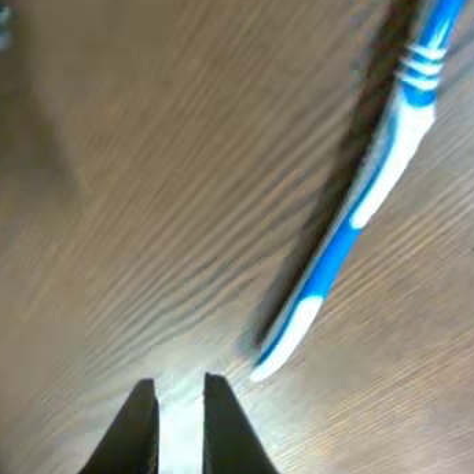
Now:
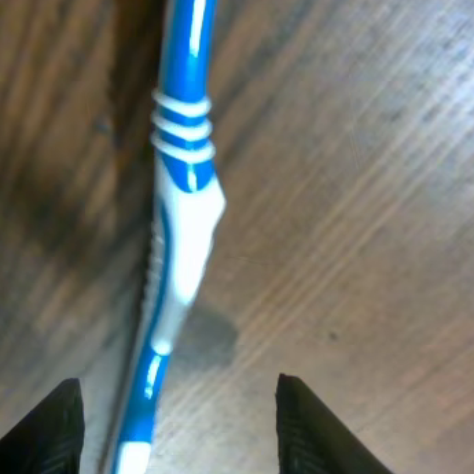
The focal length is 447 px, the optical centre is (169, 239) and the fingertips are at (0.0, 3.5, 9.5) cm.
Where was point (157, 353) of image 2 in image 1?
[352, 228]
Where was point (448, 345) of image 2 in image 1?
out of view
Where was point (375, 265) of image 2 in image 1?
out of view
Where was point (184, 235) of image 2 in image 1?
[401, 140]
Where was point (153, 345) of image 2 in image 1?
[351, 220]
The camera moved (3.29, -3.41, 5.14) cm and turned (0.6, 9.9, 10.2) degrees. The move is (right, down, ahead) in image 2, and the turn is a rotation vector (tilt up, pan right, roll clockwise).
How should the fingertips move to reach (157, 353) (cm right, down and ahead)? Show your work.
Same point in image 1: (352, 228)
Lens distortion: small
With the camera's turn undone = (352, 228) rotated by (-0.6, -9.9, -10.2) degrees = (263, 209)
Shift in y = 209 - 353 = -144 px
Pixels from centre = 209 - 239 = -30 px
Depth = (focal length * move down - pixels from centre * move ahead) / shift = (447 * (-3.41) - (-30) * 5.14) / (-144) = (-1524.27 - (-154.2)) / (-144) = -1370.07 / (-144) = 9.5 cm
Right of the camera = (x - centre x) * depth / focal length = (157 - 169) * 9.5 / 447 = -0.3 cm
Down from the camera = (y - centre y) * depth / focal length = (353 - 239) * 9.5 / 447 = 2.4 cm
Offset = (right, down, depth) - fingertips = (-0.3, 2.4, 9.5) - (0.0, 3.5, 9.5) = (-0.3, -1.1, 0.0) cm
Is that point where the fingertips would close? yes
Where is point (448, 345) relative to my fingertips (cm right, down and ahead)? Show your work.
Same point in image 1: out of view, so can't triangulate
Depth by eye: about 10.8 cm
Right of the camera = (x - centre x) * depth / focal length = (448 - 169) * 10.8 / 447 = 6.7 cm
Down from the camera = (y - centre y) * depth / focal length = (345 - 239) * 10.8 / 447 = 2.6 cm
Offset = (right, down, depth) - fingertips = (6.7, 2.6, 10.8) - (0.0, 3.5, 9.5) = (6.7, -0.9, 1.3) cm
Is that point where the fingertips would close? no
